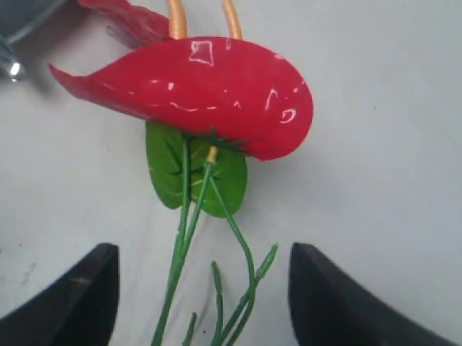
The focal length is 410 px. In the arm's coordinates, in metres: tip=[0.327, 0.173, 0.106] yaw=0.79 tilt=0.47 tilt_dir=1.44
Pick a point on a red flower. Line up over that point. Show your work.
Red flower: at (230, 88)
Going straight down, the gripper lands at: (121, 202)
Error right in the image: about 0.025 m
Error up in the image: about 0.059 m
Image right, in the arm's axes = (cos(yaw), sin(yaw)) = (cos(0.79), sin(0.79)) = (0.704, 0.710)
Image up, in the arm's axes = (-sin(yaw), cos(yaw)) = (-0.710, 0.704)
Move = error right * image right + error up * image up = 0.025 * (0.704, 0.710) + 0.059 * (-0.710, 0.704) = (-0.024, 0.059) m
New position = tip + move = (0.327, 0.173) + (-0.024, 0.059) = (0.303, 0.232) m
Distance to move = sqrt((-0.024)^2 + 0.059^2) = 0.064 m
Lined up to begin with (within 0.02 m)? 0.064 >= 0.02, so no
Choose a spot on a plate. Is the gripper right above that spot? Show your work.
Plate: at (16, 7)
Going straight down, the gripper lands at: (121, 202)
Error right in the image: about -0.052 m
Error up in the image: about 0.099 m
Image right, in the arm's axes = (cos(yaw), sin(yaw)) = (cos(0.79), sin(0.79)) = (0.704, 0.710)
Image up, in the arm's axes = (-sin(yaw), cos(yaw)) = (-0.710, 0.704)
Move = error right * image right + error up * image up = -0.052 * (0.704, 0.710) + 0.099 * (-0.710, 0.704) = (-0.107, 0.033) m
New position = tip + move = (0.327, 0.173) + (-0.107, 0.033) = (0.220, 0.206) m
Distance to move = sqrt((-0.107)^2 + 0.033^2) = 0.112 m
Lined up (within 0.02 m)? 0.112 >= 0.02, so no
